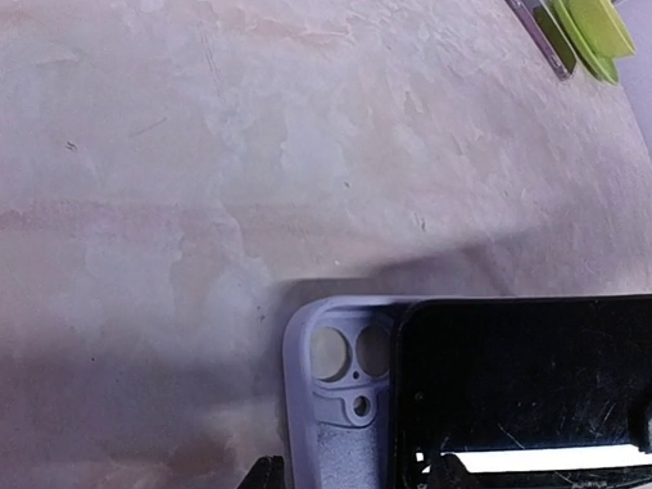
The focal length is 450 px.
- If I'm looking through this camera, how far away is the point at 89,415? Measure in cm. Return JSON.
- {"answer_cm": 8.9}
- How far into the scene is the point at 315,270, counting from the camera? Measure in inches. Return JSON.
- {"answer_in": 5.4}
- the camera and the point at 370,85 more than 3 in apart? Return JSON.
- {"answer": true}
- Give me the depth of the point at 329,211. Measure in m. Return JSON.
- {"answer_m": 0.147}
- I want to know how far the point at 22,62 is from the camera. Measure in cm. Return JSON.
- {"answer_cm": 9.9}
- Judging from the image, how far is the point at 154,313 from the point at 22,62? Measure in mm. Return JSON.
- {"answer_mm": 80}
